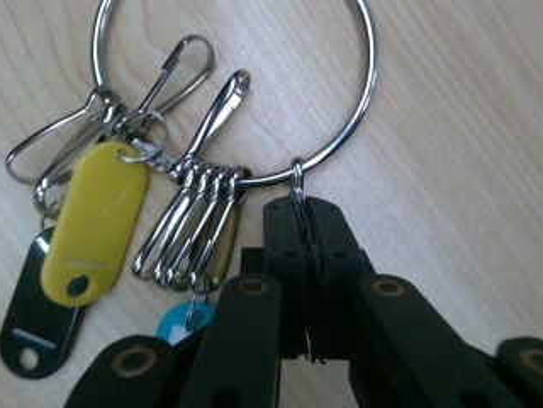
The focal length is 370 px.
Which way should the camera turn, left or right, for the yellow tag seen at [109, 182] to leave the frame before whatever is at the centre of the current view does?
right
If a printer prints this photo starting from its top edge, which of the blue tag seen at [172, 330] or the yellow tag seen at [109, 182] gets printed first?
the yellow tag
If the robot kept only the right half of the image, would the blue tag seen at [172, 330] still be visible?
no
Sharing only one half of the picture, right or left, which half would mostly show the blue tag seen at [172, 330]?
left
